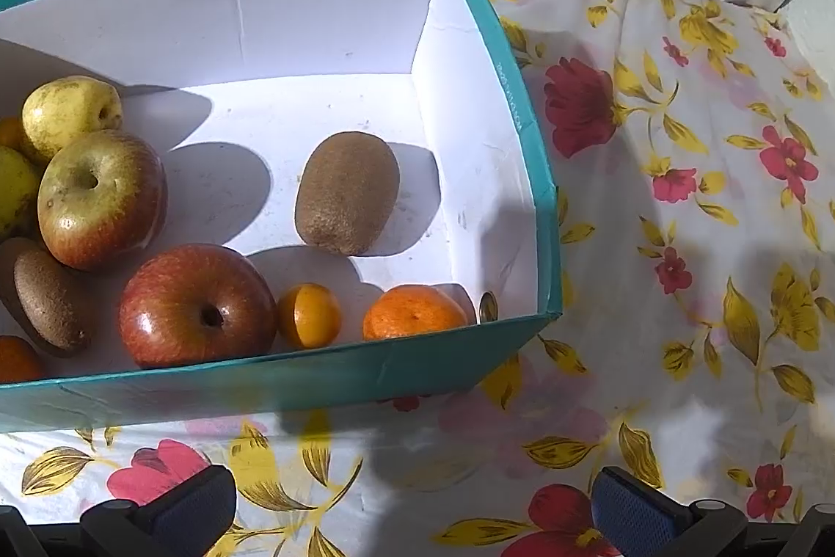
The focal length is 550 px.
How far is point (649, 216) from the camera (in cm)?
31.4
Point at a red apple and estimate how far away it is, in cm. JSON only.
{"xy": [194, 304], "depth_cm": 20.8}
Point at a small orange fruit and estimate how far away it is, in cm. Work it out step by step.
Location: (406, 310)
Endpoints: (365, 316), (456, 302)
Apparent span = √((456 − 365)² + (316 − 302)²) = 92 px
Real span ≈ 4.1 cm
Depth = focal length × real span / apparent span = 550 × 4.1 / 92 = 24.5 cm
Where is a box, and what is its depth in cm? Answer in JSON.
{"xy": [239, 52], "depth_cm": 27.6}
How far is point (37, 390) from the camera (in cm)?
14.2
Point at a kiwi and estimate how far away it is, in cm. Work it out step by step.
Location: (349, 188)
Endpoints: (302, 179), (394, 205)
Apparent span = √((394 − 302)² + (205 − 179)²) = 96 px
Real span ≈ 4.7 cm
Depth = focal length × real span / apparent span = 550 × 4.7 / 96 = 26.9 cm
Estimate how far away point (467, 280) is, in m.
0.265
